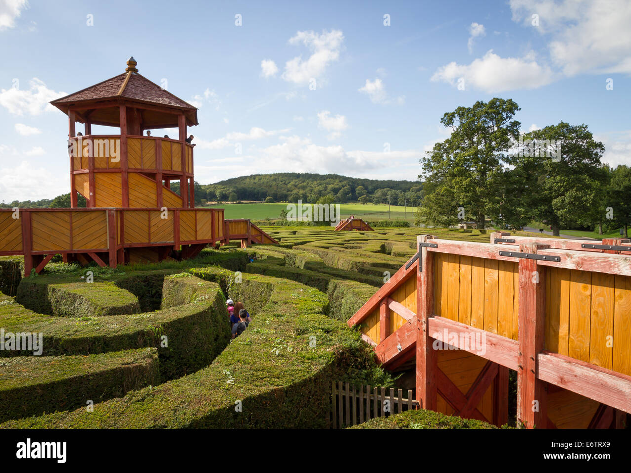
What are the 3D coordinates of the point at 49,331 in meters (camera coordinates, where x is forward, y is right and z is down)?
(6.60, -4.93, 1.76)

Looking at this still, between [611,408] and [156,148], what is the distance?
17432 millimetres

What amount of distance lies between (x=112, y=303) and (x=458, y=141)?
42325 mm

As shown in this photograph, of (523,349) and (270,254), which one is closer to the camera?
(523,349)

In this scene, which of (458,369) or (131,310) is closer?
(458,369)

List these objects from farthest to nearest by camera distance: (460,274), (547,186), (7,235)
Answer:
(547,186), (7,235), (460,274)

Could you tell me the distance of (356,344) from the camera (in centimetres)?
717

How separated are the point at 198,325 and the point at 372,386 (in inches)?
156

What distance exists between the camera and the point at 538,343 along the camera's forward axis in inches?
167

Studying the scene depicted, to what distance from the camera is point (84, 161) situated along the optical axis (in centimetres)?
1583

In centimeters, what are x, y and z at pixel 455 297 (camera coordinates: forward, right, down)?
(558, 217, 95)

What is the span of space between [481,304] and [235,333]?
623 cm

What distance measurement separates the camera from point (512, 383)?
28.3ft

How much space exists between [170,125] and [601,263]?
21.4m

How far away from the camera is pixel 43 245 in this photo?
488 inches

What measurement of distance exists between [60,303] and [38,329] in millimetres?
3759

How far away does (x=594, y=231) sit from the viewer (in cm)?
6231

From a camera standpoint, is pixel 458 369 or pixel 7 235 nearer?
pixel 458 369

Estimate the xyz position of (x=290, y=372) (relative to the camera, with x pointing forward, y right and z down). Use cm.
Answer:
(538, -38, 204)

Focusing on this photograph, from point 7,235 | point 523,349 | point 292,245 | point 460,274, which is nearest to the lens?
point 523,349

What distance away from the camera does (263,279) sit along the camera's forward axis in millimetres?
11887

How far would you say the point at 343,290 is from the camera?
10911 mm
